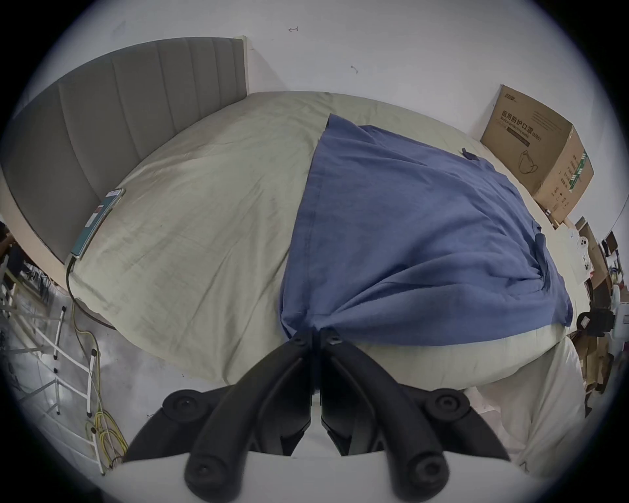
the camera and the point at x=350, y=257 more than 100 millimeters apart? yes
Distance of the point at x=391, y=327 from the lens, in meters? 0.128 meters
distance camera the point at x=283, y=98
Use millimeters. 604 millimeters
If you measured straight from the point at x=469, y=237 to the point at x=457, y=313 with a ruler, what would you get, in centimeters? 11.8 centimeters
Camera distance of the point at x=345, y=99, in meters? 0.658 meters
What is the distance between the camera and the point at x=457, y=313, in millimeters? 125 millimeters
